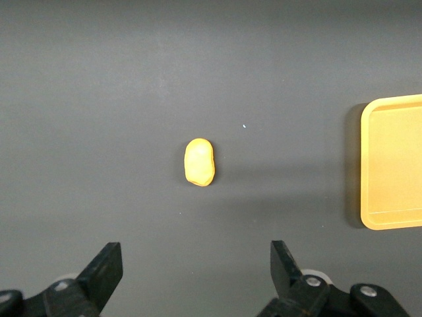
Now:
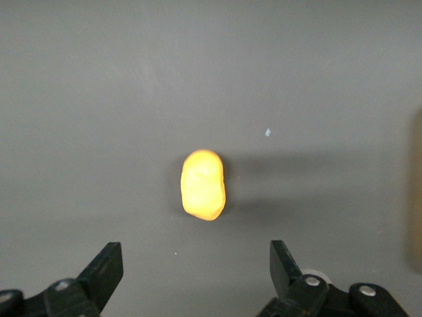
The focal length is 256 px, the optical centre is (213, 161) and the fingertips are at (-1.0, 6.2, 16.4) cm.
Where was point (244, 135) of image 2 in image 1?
[228, 128]
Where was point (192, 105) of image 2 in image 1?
[192, 108]
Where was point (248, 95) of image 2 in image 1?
[230, 100]
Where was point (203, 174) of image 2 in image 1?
[199, 154]
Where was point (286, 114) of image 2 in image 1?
[257, 114]
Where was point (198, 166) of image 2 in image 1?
[196, 148]
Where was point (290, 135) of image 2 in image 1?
[260, 128]
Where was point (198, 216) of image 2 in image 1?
[196, 183]
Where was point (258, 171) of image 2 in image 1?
[238, 153]
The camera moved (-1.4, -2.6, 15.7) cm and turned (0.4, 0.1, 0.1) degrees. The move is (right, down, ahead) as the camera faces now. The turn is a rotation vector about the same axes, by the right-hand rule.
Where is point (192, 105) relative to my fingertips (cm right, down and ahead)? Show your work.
Same point in image 1: (192, 108)
Lens distortion: small
Corrected for the turn = (192, 108) rotated by (-0.4, -0.1, -0.1) degrees = (191, 110)
Disparity in y = 110 - 105 = 5 px, too small to triangulate
Depth ≈ 34.4 cm
Right of the camera ≈ -2.7 cm
Down from the camera ≈ -7.4 cm
From the fingertips = (right, down, depth) - fingertips = (-2.7, -7.4, 34.4) - (-1.0, 6.2, 16.4) = (-1.7, -13.6, 18.0) cm
Between the fingers? no
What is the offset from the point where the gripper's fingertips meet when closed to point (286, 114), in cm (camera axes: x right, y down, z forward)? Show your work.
Same point in image 1: (257, 114)
Lens distortion: small
Corrected for the turn = (257, 114) rotated by (-0.4, -0.1, -0.1) degrees = (256, 116)
Disparity in x = 256 - 286 = -30 px
Pixels from centre = 256 - 213 = 43 px
Depth = (focal length × move right - pixels from centre × move ahead) / disparity = (256 × (-1.4) - 43 × 15.7) / (-30) = (-358.4 - 675.1) / (-30) = -1033.5 / (-30) = 34.5 cm
Right of the camera = (x - centre x) × depth / focal length = (286 - 213) × 34.5 / 256 = 9.8 cm
Down from the camera = (y - centre y) × depth / focal length = (114 - 161) × 34.5 / 256 = -6.3 cm
From the fingertips = (right, down, depth) - fingertips = (9.8, -6.3, 34.5) - (-1.0, 6.2, 16.4) = (10.8, -12.5, 18.1) cm
Between the fingers? no
